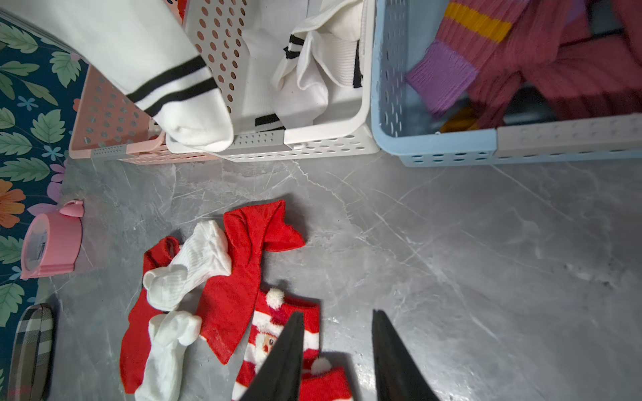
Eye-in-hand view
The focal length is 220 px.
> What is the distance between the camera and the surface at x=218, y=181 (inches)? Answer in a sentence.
From the viewpoint of this photo, the surface at x=218, y=181 is 12.2 in away.
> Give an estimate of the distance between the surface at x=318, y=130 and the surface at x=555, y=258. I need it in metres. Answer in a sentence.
The actual distance between the surface at x=318, y=130 and the surface at x=555, y=258 is close to 0.191 m.
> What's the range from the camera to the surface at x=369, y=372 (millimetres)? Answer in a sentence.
From where the picture was taken, the surface at x=369, y=372 is about 197 mm away.
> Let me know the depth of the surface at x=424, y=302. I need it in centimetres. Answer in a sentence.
Relative to the camera, the surface at x=424, y=302 sits at a depth of 19.0 cm.
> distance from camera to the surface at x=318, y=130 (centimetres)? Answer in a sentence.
From the viewpoint of this photo, the surface at x=318, y=130 is 15.8 cm away.
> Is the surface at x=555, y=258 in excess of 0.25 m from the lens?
No.
